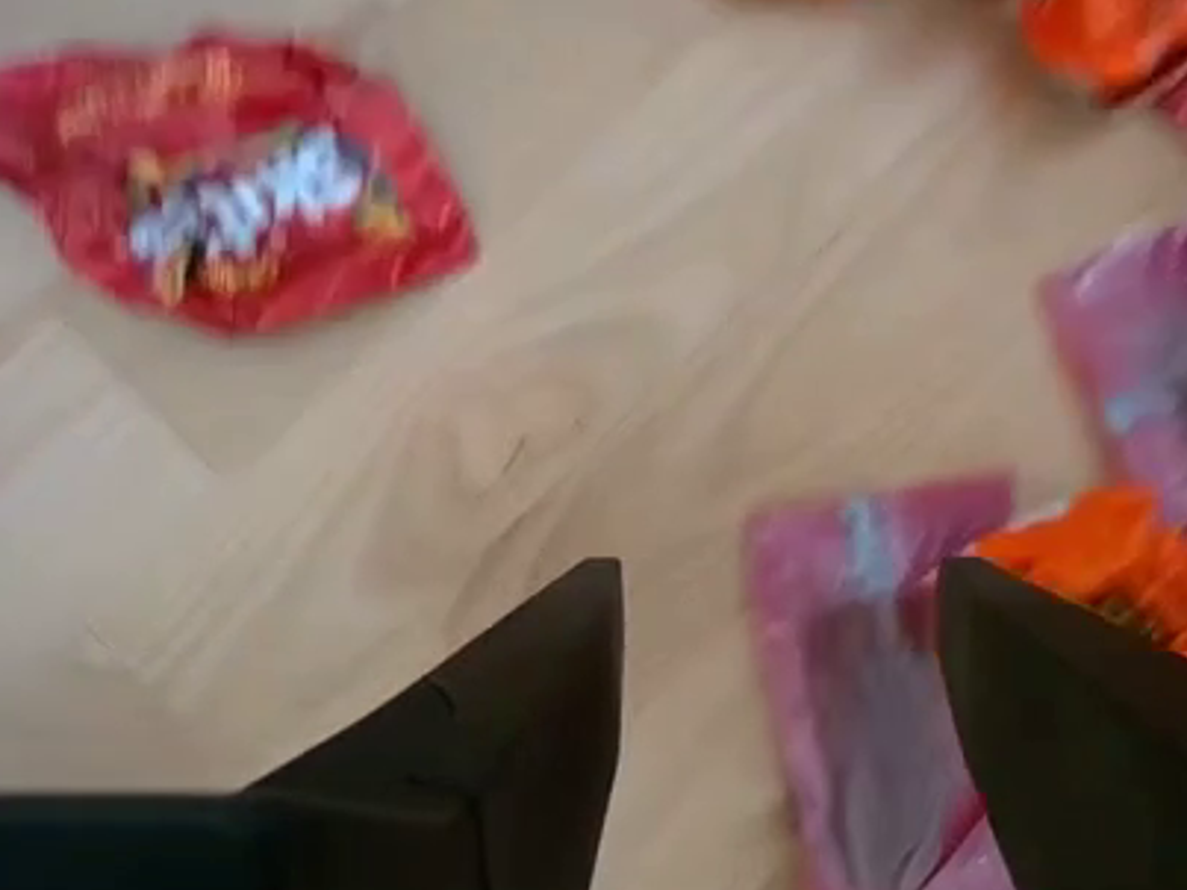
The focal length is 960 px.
Any idea how wide the single red sweet is?
7.5cm
Tell me the distance from the viewpoint to the pinkish-mauve wrapper.
20.9cm
